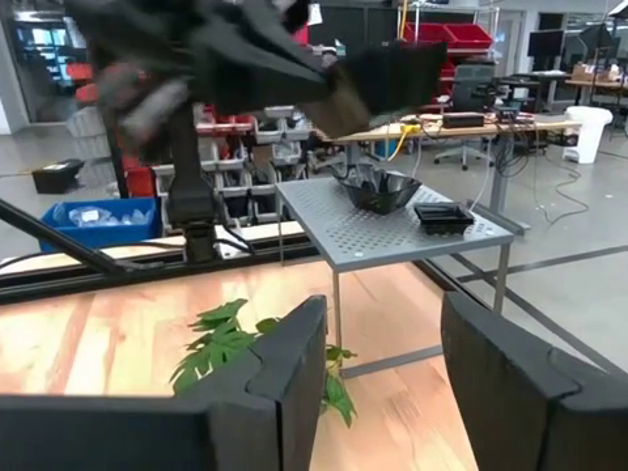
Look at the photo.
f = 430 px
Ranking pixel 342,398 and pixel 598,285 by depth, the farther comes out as pixel 598,285.
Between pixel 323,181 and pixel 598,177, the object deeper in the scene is pixel 598,177.
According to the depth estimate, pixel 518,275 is 2.37 m from the camera.
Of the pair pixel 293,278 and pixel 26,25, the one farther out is pixel 26,25.
